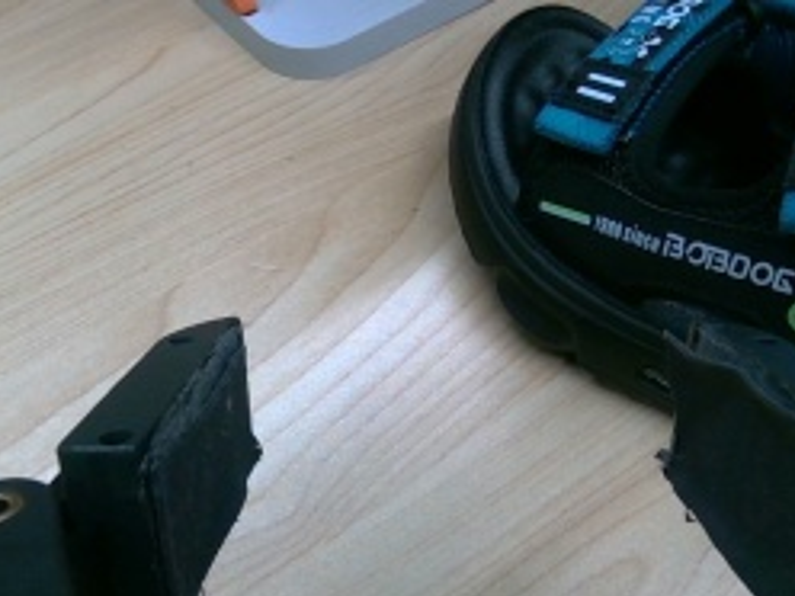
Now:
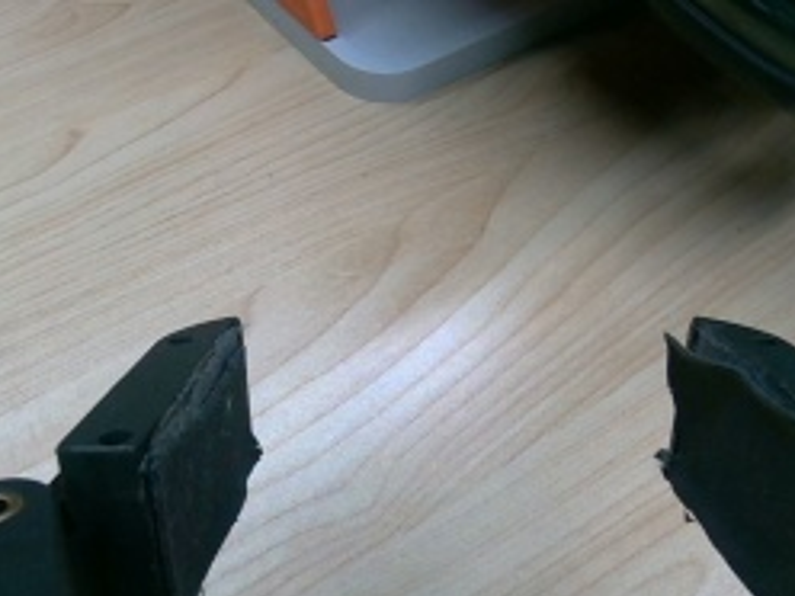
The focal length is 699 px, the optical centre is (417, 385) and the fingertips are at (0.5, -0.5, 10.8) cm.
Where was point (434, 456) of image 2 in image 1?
[356, 461]
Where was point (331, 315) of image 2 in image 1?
[253, 311]
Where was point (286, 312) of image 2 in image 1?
[206, 310]
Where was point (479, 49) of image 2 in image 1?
[411, 17]
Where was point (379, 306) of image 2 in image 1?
[303, 299]
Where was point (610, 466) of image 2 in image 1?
[547, 461]
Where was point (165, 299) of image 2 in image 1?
[76, 302]
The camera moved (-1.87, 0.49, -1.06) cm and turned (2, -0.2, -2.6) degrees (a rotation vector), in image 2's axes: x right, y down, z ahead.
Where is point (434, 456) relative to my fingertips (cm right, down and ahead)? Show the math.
Match in image 1: (356, 461)
Lens distortion: small
Without the rotation = (356, 461) rotated by (-2, 0.2, 2.6) degrees = (354, 483)
Disparity in x = 354 - 434 = -80 px
Pixels from centre = 354 - 417 = -63 px
Depth = (focal length * move right - pixels from centre * move ahead) / disparity = (699 * (-1.87) - (-63) * (-1.06)) / (-80) = (-1307.13 - 66.78) / (-80) = -1373.91 / (-80) = 17.2 cm
Right of the camera = (x - centre x) * depth / focal length = (434 - 417) * 17.2 / 699 = 0.4 cm
Down from the camera = (y - centre y) * depth / focal length = (456 - 385) * 17.2 / 699 = 1.7 cm
Offset = (right, down, depth) - fingertips = (0.4, 1.7, 17.2) - (0.5, -0.5, 10.8) = (-0.1, 2.2, 6.4) cm
If I closed now, would that point be between the fingertips? no
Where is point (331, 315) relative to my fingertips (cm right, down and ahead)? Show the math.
Match in image 1: (253, 311)
Lens distortion: small
Without the rotation = (253, 311) rotated by (-2, 0.2, 2.6) degrees = (259, 328)
Disparity in x = 259 - 331 = -72 px
Pixels from centre = 259 - 417 = -158 px
Depth = (focal length * move right - pixels from centre * move ahead) / disparity = (699 * (-1.87) - (-158) * (-1.06)) / (-72) = (-1307.13 - 167.48) / (-72) = -1474.61 / (-72) = 20.5 cm
Right of the camera = (x - centre x) * depth / focal length = (331 - 417) * 20.5 / 699 = -2.5 cm
Down from the camera = (y - centre y) * depth / focal length = (315 - 385) * 20.5 / 699 = -2.1 cm
Offset = (right, down, depth) - fingertips = (-2.5, -2.1, 20.5) - (0.5, -0.5, 10.8) = (-3.0, -1.6, 9.7) cm
If I closed now, would that point be between the fingertips? no
